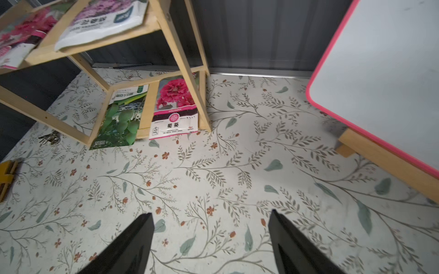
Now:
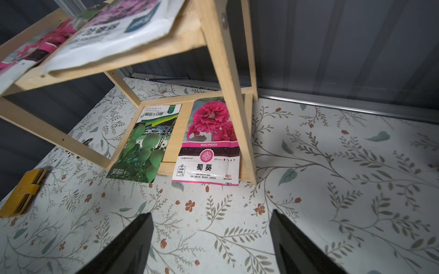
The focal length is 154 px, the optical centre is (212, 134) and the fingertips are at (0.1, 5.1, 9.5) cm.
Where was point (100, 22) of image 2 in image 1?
[90, 16]
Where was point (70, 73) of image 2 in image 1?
[76, 49]
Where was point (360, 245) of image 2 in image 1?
[269, 149]
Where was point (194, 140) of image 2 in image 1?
[163, 109]
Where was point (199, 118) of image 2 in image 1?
[165, 93]
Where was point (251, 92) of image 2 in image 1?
[203, 69]
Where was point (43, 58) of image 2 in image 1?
[38, 41]
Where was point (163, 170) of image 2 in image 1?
[140, 134]
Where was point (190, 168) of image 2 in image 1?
[162, 128]
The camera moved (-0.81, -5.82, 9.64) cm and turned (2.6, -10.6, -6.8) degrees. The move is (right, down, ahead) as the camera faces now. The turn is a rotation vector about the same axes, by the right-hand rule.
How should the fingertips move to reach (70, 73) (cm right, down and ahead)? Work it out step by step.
Same point in image 1: (76, 49)
Lens distortion: small
Corrected for the turn = (76, 49) rotated by (-2.6, 10.6, 6.8) degrees = (131, 56)
Parallax in x = 131 − 70 = 61 px
Pixels from centre = 131 − 212 = -81 px
Depth = (focal length × move right − pixels from centre × move ahead) / parallax = (154 × (-0.81) − (-81) × 9.64) / 61 = (-124.74 − (-780.84)) / 61 = 656.1 / 61 = 10.8 cm
Right of the camera ≈ -10.0 cm
Down from the camera ≈ -4.0 cm
Offset = (right, down, depth) − fingertips = (-10.0, -4.0, 10.8) − (0.1, 5.1, 9.5) = (-10.1, -9.1, 1.3) cm
Between the fingers? no
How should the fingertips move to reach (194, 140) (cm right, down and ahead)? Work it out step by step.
Same point in image 1: (163, 109)
Lens distortion: small, but non-square pixels can throw off triangulation
Estimated depth ≈ 28.7 cm
Right of the camera ≈ -3.5 cm
Down from the camera ≈ 1.2 cm
Offset = (right, down, depth) − fingertips = (-3.5, 1.2, 28.7) − (0.1, 5.1, 9.5) = (-3.6, -3.9, 19.2) cm
Between the fingers? no
